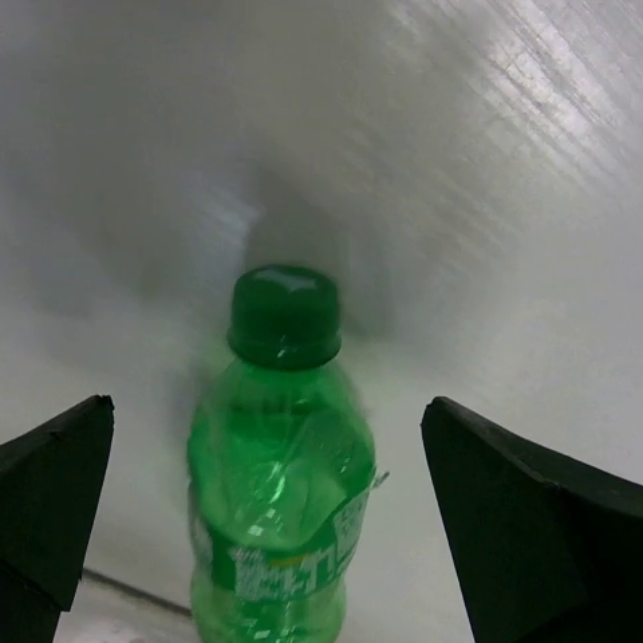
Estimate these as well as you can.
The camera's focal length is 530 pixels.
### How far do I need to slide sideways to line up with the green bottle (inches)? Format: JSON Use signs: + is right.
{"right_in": 0.2}

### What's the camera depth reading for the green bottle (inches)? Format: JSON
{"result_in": 5.7}

